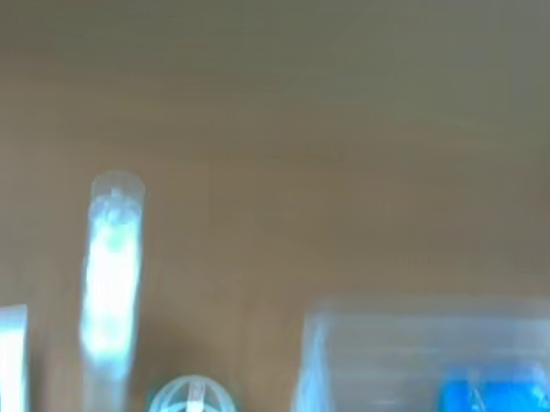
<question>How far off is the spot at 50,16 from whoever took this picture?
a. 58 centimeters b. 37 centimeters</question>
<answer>a</answer>
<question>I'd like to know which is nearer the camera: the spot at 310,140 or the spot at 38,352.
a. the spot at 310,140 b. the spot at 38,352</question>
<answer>b</answer>
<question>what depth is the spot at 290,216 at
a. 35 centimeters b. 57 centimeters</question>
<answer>b</answer>
